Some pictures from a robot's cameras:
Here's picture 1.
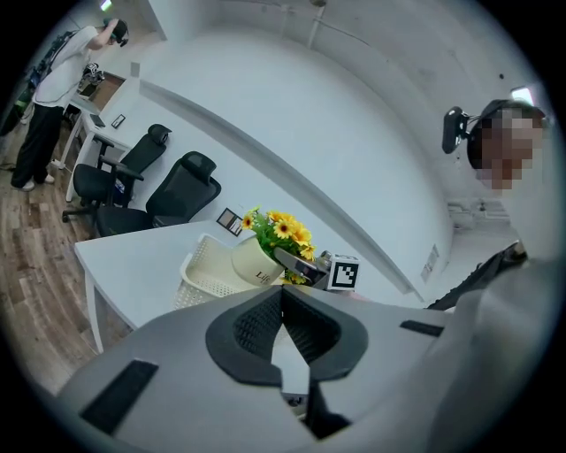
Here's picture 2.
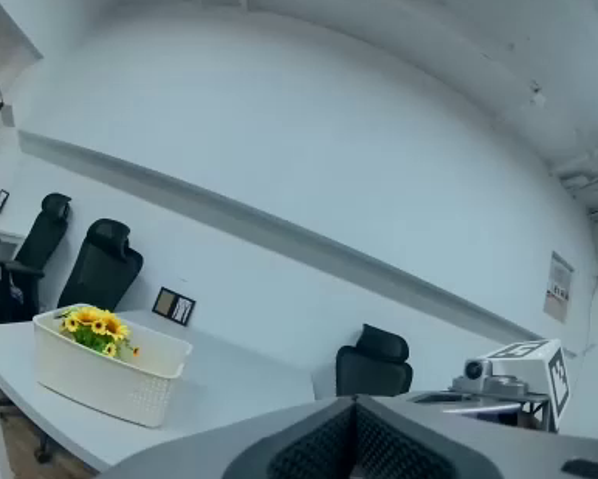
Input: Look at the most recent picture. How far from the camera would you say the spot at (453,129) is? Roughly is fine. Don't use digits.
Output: One hundred forty centimetres.
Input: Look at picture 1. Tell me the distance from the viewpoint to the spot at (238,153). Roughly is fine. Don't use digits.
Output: One hundred six centimetres.
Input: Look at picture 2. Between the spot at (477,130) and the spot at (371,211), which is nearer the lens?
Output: The spot at (371,211).
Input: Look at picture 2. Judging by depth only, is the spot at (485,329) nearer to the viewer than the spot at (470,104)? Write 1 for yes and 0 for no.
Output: 1
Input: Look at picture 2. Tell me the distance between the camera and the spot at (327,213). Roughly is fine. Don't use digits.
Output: One hundred twenty-two centimetres.
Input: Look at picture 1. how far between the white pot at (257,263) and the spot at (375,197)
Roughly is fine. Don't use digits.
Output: One hundred twenty-nine centimetres.
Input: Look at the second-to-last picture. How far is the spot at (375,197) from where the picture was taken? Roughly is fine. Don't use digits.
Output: One hundred ten centimetres.
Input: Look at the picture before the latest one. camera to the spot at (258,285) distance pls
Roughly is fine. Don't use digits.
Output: Twenty-six centimetres.
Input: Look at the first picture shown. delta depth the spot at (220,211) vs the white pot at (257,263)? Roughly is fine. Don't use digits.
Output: Eighty-two centimetres.
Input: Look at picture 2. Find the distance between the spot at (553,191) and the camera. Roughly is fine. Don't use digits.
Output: One hundred thirty-six centimetres.
